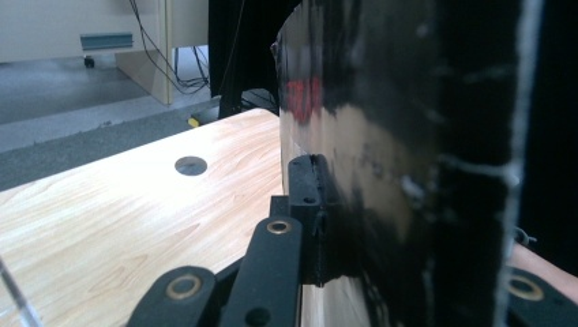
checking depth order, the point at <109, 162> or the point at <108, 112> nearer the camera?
the point at <109, 162>

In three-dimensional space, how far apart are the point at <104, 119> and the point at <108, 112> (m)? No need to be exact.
0.06 metres

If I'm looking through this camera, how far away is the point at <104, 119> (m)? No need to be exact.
1.45 metres

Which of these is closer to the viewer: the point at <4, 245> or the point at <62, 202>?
the point at <4, 245>

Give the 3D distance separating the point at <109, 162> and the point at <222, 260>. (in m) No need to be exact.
0.24 metres

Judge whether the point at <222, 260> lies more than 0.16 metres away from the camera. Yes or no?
yes

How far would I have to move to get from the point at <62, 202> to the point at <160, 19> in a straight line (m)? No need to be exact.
1.33 metres

